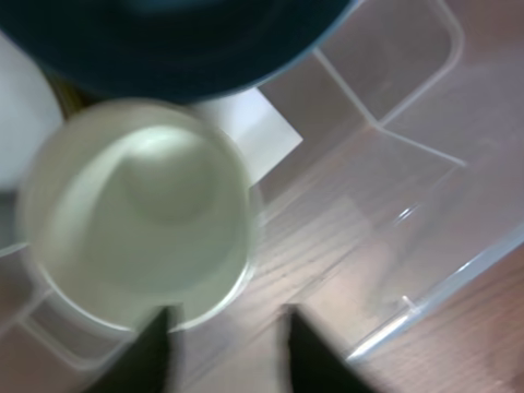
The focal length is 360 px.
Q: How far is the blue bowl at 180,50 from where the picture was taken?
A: 7.5 inches
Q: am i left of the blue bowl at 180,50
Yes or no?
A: no
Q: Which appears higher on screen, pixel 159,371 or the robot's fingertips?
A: the robot's fingertips
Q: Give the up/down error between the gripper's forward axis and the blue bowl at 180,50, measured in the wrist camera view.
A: 2.3 inches up
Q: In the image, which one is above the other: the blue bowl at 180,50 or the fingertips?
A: the blue bowl at 180,50
